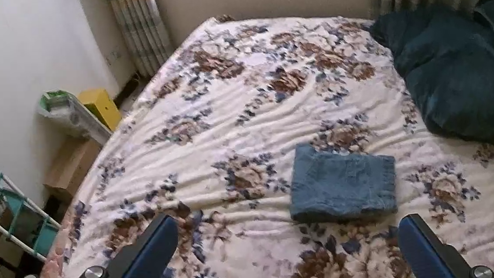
Edge to edge, the blue denim pants span 0.28 metres.
The actual distance between the blue denim pants located at (343, 183) and the floral bedspread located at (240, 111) is close to 0.48 metres.
